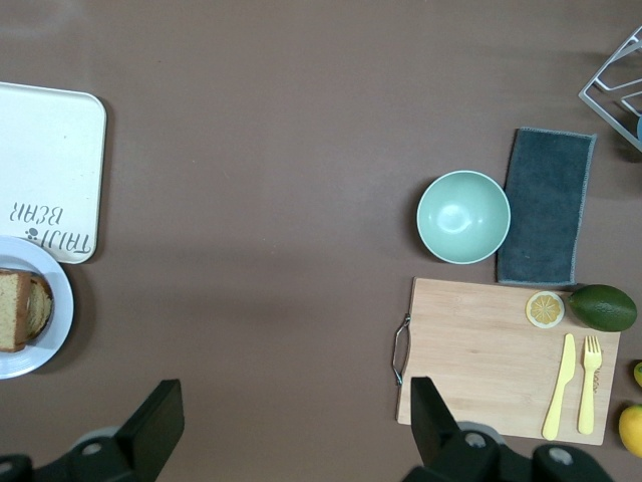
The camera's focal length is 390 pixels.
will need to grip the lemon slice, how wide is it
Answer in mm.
The span of the lemon slice from edge to edge is 58 mm.
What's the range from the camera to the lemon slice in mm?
Along the camera's viewing axis, the lemon slice is 593 mm out.
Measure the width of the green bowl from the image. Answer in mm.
The green bowl is roughly 129 mm across.
